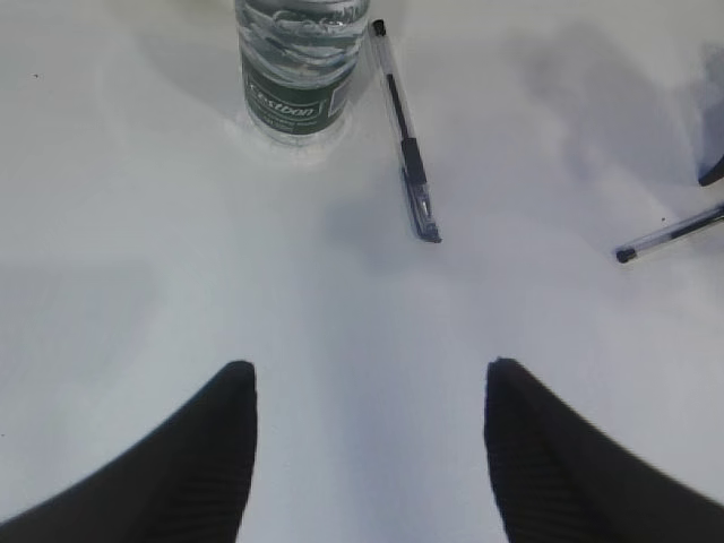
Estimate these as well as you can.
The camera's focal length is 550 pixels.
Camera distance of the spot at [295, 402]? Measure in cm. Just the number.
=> 31.1
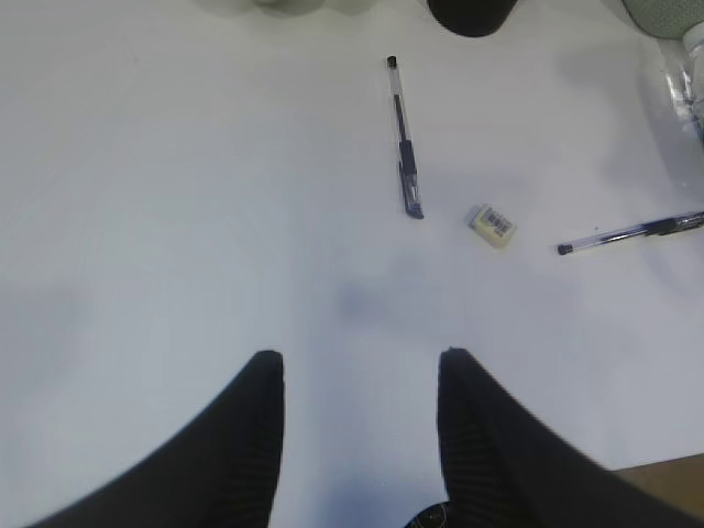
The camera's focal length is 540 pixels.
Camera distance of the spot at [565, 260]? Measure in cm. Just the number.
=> 44.4
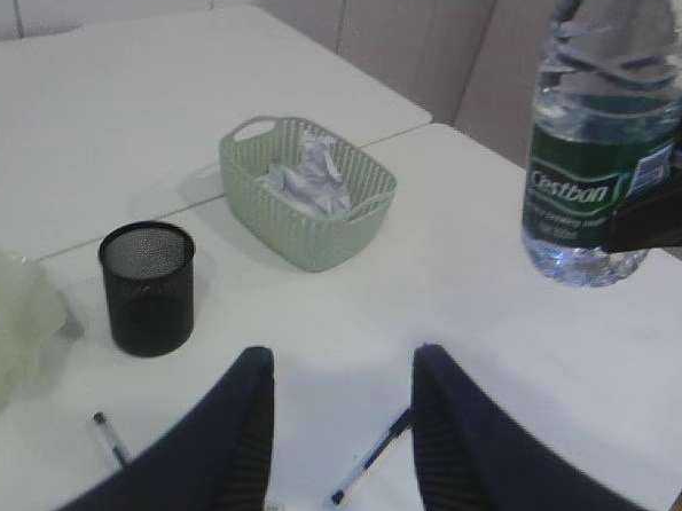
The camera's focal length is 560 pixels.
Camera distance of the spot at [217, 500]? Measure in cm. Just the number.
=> 7.1
